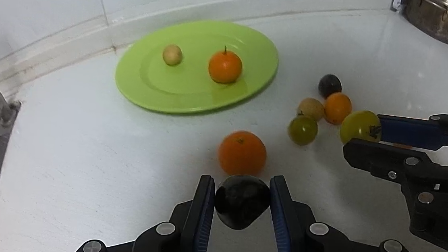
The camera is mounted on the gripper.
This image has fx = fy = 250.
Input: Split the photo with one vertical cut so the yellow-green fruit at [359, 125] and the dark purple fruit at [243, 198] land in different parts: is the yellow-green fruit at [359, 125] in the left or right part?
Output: Right.
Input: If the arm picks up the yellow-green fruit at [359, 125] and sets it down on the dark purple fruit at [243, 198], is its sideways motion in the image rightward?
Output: No.
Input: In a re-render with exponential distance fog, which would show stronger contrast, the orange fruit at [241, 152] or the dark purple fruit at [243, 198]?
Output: The dark purple fruit.
